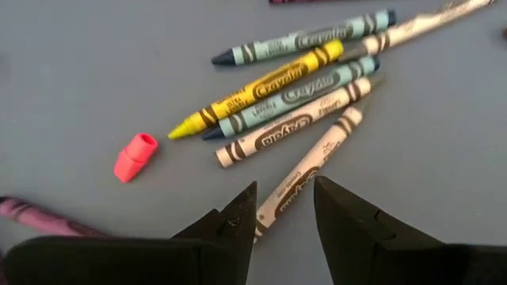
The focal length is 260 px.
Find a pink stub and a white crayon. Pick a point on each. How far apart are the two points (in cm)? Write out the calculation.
Pink stub: pixel (135, 155), depth ≈ 11.3 cm
White crayon: pixel (309, 176), depth ≈ 11.2 cm
Offset in the image plane ≈ 7.7 cm
Depth offset = 11.3 − 11.2 = 0.1 cm
Distance = √(offset in the image plane² + depth offset²) = √(7.7² + 0.1²) = 7.7 cm
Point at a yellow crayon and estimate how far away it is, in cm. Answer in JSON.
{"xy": [253, 89], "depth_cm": 11.8}
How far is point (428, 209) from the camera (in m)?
0.112
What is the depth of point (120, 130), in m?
0.125
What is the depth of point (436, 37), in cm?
12.6
